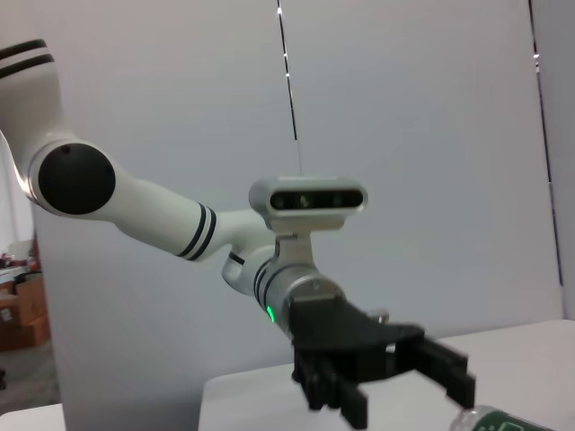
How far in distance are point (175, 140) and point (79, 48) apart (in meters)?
0.20

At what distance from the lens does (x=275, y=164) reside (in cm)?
87.0

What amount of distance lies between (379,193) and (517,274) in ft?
0.87

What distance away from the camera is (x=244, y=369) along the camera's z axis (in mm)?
861

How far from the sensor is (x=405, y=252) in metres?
0.89

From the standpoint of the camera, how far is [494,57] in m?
0.89

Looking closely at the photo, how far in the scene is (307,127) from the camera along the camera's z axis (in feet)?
2.86

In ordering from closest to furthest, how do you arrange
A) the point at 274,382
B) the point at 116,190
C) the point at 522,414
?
the point at 116,190
the point at 522,414
the point at 274,382

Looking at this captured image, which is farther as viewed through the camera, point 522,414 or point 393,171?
point 393,171

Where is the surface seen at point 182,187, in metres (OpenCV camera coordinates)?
(-0.174, -0.047, 0.856)

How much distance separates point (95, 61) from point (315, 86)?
34.0cm

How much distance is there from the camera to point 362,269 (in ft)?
2.90

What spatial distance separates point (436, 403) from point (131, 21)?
2.267 feet

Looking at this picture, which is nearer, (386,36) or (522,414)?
(522,414)

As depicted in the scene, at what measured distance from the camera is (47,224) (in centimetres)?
82.3

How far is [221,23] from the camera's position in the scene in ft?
2.80

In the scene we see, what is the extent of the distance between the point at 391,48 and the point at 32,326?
4058 mm

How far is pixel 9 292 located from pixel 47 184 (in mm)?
4384

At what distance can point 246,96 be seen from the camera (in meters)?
0.86

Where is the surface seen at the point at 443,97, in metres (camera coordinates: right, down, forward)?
(0.242, -0.193, 0.883)

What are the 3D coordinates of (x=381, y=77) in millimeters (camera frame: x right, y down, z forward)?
(141, -224, 876)

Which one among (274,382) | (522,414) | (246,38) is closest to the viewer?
(522,414)

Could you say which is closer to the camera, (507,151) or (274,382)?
(274,382)
